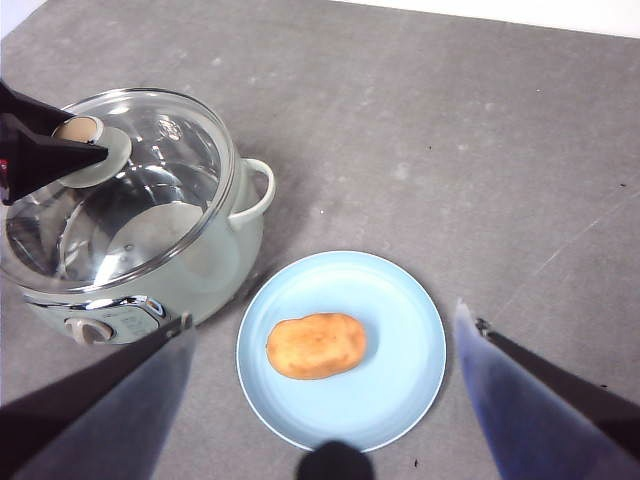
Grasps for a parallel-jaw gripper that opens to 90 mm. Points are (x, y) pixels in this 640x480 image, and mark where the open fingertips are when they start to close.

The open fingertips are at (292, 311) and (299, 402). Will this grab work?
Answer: Yes

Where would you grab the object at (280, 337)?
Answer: [[285, 388], [343, 311]]

